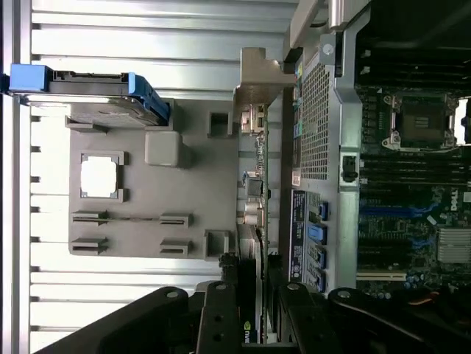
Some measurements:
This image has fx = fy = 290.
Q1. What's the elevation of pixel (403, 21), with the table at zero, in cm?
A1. about 7.3 cm

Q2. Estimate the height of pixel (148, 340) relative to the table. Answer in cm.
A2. about 29.4 cm

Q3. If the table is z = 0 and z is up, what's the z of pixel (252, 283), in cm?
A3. about 24.9 cm

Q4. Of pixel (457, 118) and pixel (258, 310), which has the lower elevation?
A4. pixel (457, 118)

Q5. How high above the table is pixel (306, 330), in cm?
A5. about 30.4 cm

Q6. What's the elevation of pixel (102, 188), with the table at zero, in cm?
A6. about 2.1 cm

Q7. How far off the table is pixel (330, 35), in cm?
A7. about 14.9 cm

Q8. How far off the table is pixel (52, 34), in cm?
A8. about 0.0 cm

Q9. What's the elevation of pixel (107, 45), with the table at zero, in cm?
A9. about 0.0 cm

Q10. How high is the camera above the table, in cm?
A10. about 38.2 cm

